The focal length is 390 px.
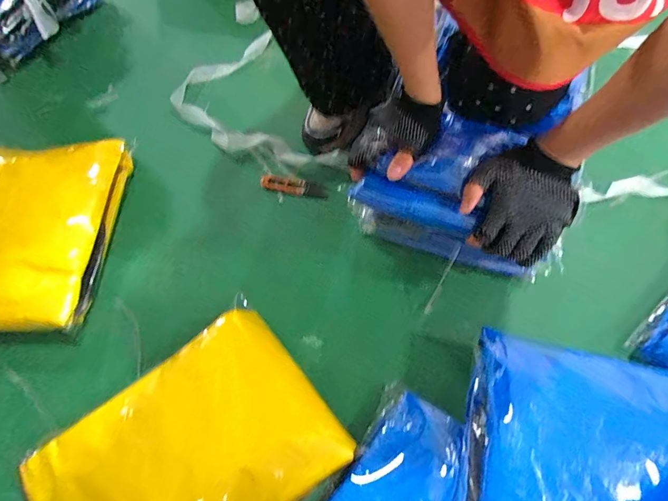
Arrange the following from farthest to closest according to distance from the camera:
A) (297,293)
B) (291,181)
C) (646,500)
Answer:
1. (291,181)
2. (297,293)
3. (646,500)

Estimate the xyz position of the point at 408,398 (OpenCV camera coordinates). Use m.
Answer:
(0.093, 0.187, 0.496)

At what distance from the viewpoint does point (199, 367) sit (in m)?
0.487

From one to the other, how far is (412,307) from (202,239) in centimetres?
37.3

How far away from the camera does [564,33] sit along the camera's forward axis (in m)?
0.396

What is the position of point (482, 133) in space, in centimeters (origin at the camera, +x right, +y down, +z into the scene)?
(17.8, -14.1, 47.3)

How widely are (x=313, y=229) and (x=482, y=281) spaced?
280 millimetres

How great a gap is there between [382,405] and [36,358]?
20.39 inches

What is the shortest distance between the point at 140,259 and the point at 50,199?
16.3cm

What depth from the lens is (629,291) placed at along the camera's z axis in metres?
0.616

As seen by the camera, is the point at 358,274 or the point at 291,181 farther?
the point at 291,181

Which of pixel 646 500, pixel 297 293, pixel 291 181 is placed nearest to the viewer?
pixel 646 500

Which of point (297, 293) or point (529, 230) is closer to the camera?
point (529, 230)

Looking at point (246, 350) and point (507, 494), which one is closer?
point (507, 494)

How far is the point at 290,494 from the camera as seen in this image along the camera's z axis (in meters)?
0.446

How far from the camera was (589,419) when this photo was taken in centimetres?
42.9

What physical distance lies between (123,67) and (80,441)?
0.777m

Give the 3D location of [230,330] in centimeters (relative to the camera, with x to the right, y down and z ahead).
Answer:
(-13.8, 10.6, 51.4)

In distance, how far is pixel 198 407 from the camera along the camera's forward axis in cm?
46.9

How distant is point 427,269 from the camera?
0.604m

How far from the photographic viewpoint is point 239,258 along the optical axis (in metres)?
0.658

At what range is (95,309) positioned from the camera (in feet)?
1.938

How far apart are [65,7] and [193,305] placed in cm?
78.5
